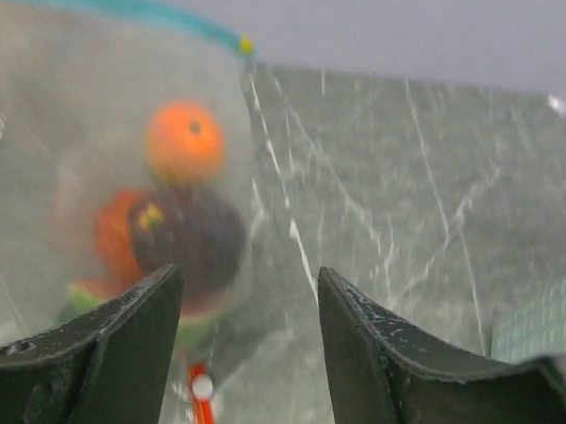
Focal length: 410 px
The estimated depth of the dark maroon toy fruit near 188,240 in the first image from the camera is 26 cm.
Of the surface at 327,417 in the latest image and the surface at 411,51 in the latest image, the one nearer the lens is the surface at 327,417 in the latest image.
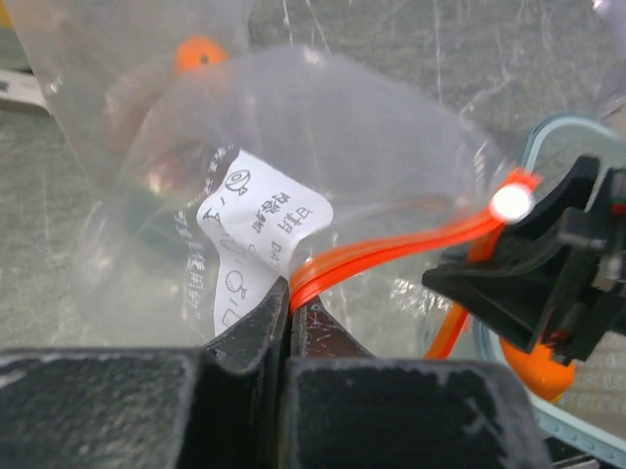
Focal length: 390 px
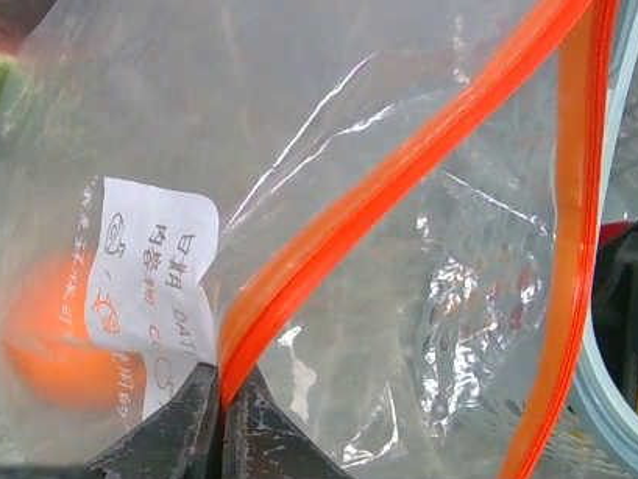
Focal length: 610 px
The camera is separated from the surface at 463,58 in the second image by 62 cm.
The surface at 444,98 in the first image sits 69 cm from the camera.
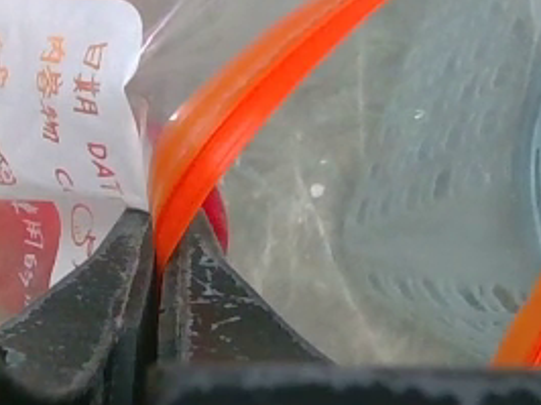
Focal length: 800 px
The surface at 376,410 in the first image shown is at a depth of 8 cm.
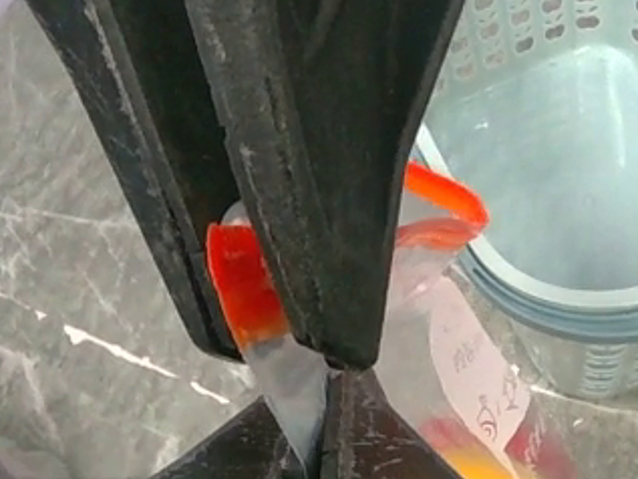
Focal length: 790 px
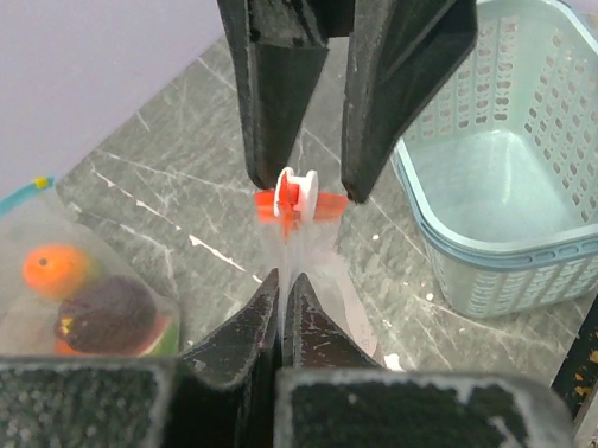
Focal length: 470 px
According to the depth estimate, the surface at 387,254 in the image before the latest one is 10 cm from the camera.
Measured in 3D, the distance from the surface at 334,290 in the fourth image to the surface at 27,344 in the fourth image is 33 cm.
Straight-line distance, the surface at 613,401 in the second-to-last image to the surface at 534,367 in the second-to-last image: 5 cm.
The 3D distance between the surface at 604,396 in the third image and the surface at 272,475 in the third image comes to 21 cm.
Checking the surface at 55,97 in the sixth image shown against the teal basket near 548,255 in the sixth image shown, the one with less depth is the teal basket near 548,255 in the sixth image shown.
